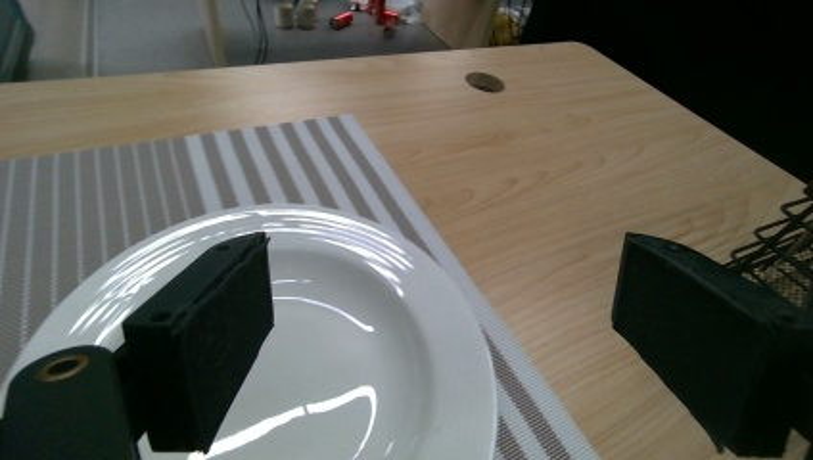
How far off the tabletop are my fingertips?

Approximately 140 millimeters

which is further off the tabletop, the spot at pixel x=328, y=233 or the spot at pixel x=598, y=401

The spot at pixel x=328, y=233

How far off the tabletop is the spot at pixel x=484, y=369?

Approximately 34 millimeters

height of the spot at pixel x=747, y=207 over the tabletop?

Approximately 0 millimeters

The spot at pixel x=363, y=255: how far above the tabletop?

Approximately 33 millimeters

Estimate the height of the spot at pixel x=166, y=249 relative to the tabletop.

Approximately 36 millimeters

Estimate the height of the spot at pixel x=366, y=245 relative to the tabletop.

Approximately 35 millimeters

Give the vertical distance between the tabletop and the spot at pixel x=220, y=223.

Approximately 36 millimeters

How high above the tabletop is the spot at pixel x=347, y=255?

Approximately 31 millimeters

